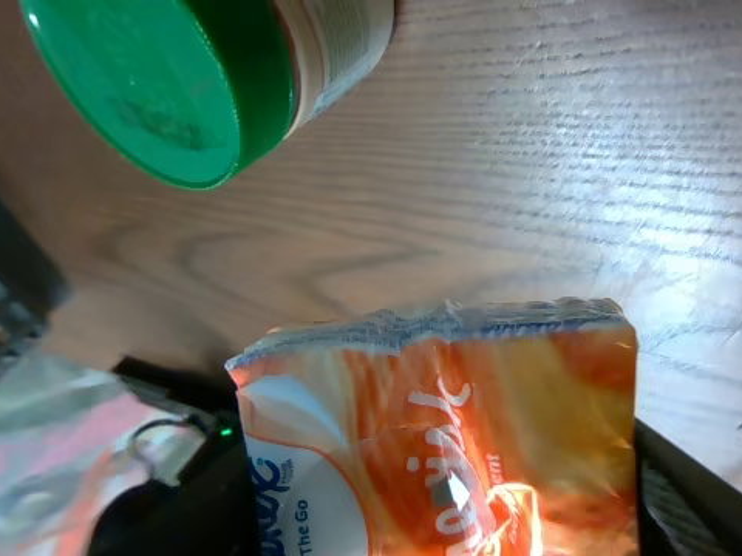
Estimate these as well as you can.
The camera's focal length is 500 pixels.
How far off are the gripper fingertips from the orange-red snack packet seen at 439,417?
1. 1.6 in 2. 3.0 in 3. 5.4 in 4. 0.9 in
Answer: 4.
